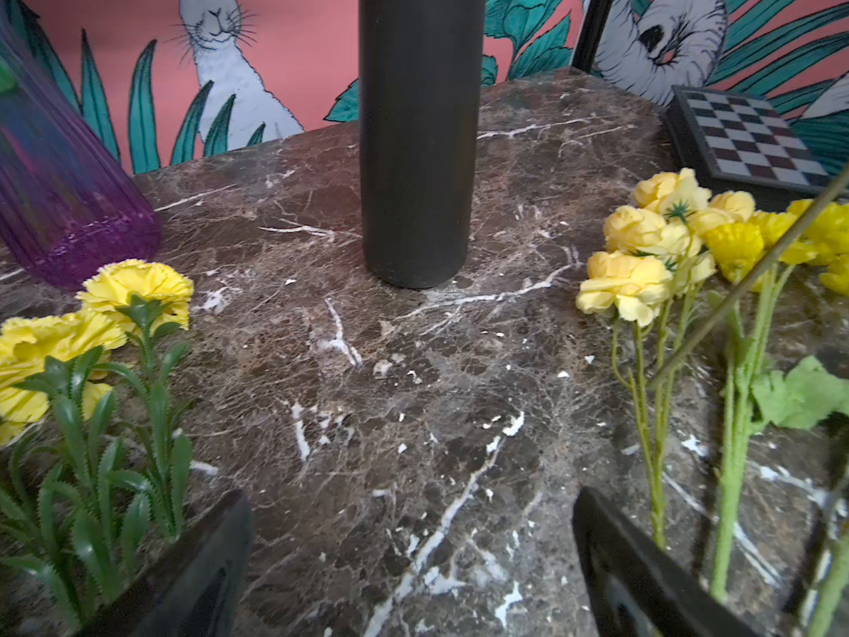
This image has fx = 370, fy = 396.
Counting pixel columns from the left edge, does the black cylinder near [420, 16] sit in a higher-numbered column than the yellow carnation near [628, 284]?
Options: yes | no
-> no
Viewing this image upside down (turned, not mirrored), which side of the yellow carnation is the black cylinder near [420, 16] on, left or right?
Options: right | left
-> right
